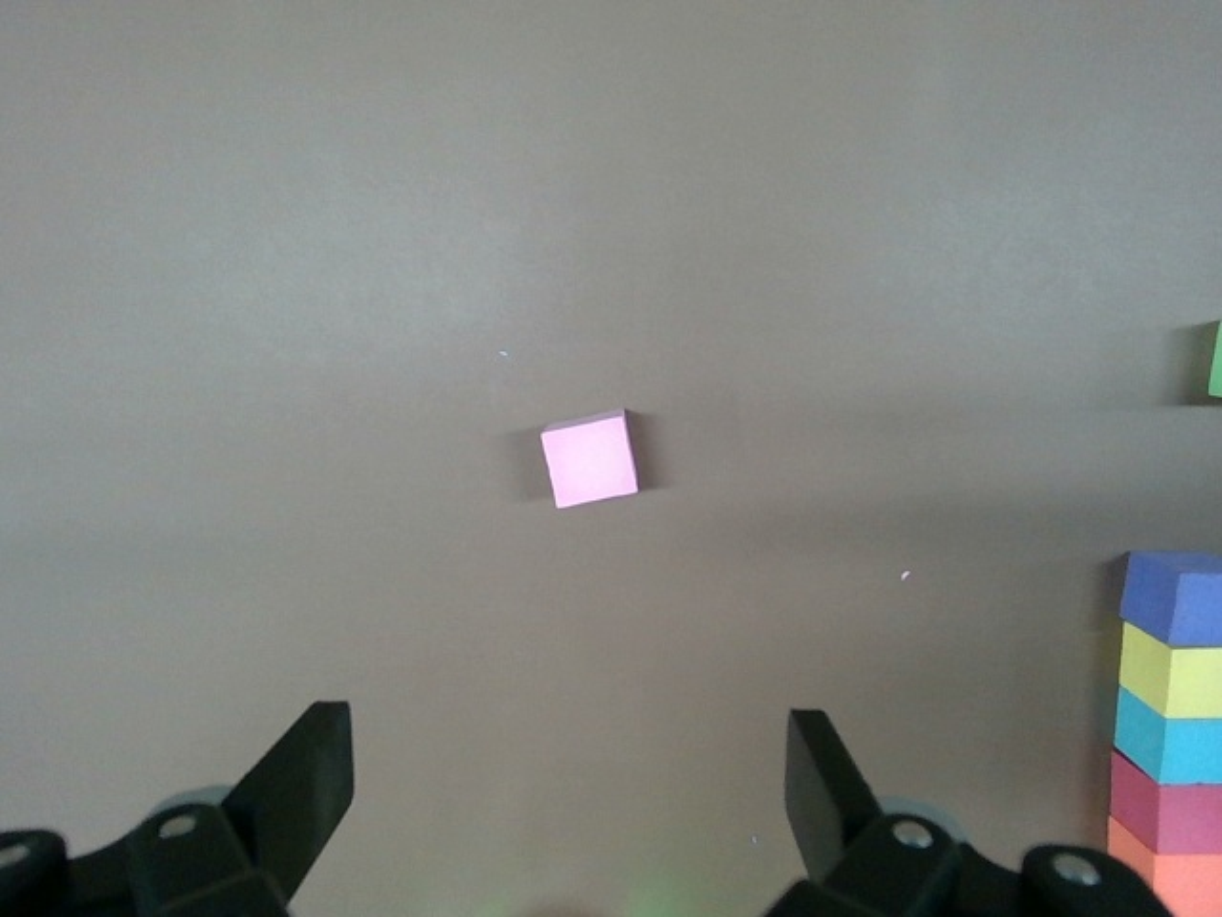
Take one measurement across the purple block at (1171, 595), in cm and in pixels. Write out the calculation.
Real size ≈ 7.5 cm
Edge pixels: (1171, 553), (1171, 644)
Apparent size = 644 - 553 = 91 px
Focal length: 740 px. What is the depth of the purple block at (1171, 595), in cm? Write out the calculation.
Depth = focal length * real size / apparent size = 740 * 7.5 / 91 = 61.0 cm
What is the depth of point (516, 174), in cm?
57.8
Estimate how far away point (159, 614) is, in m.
0.66
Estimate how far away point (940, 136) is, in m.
0.56
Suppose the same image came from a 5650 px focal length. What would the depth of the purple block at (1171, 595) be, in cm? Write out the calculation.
Depth = focal length * real size / apparent size = 5650 * 7.5 / 91 = 465.7 cm
